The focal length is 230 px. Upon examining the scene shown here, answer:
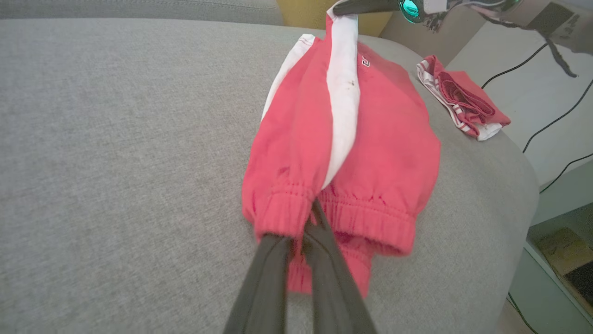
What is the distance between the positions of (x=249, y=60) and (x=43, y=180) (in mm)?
203

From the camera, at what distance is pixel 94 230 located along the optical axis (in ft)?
0.373

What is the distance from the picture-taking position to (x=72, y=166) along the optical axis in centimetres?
12.6

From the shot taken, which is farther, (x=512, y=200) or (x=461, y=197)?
(x=512, y=200)

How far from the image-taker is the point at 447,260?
0.664 ft

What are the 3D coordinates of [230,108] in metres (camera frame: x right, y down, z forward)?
(-0.055, -0.058, 0.192)

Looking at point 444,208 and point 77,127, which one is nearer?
point 77,127

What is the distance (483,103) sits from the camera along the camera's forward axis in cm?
34.8

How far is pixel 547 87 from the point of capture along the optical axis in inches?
25.51

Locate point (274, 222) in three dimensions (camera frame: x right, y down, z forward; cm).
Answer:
(-0.8, 1.5, 7.7)

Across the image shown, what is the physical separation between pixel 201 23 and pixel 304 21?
357 millimetres

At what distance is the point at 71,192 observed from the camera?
0.389ft

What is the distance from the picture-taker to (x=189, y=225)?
13.2cm

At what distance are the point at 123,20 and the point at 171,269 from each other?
27.5 centimetres

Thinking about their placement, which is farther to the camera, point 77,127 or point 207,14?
point 207,14

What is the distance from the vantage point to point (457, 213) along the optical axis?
0.241 metres

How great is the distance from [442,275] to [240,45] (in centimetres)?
31.6

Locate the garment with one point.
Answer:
[384,152]
